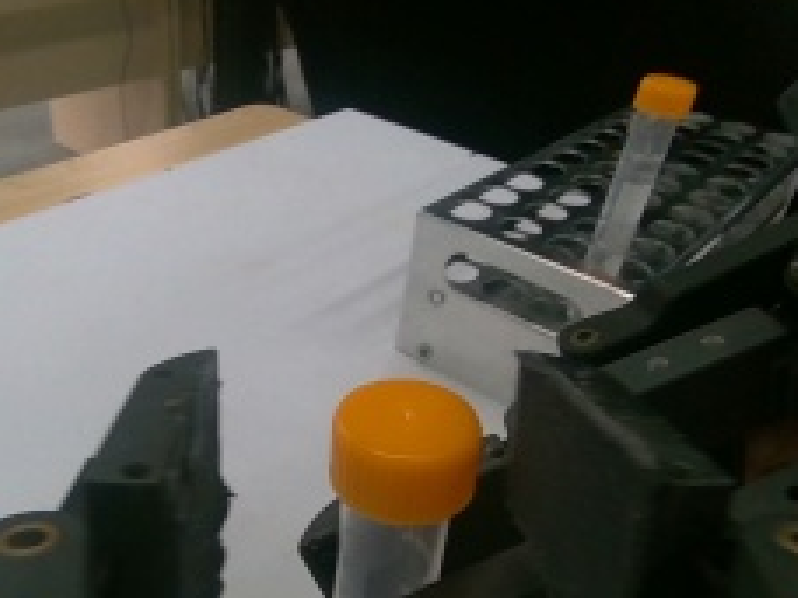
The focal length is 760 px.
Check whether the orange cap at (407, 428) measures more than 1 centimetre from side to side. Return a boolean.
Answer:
True
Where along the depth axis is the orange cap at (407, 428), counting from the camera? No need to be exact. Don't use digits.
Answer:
Eleven centimetres.
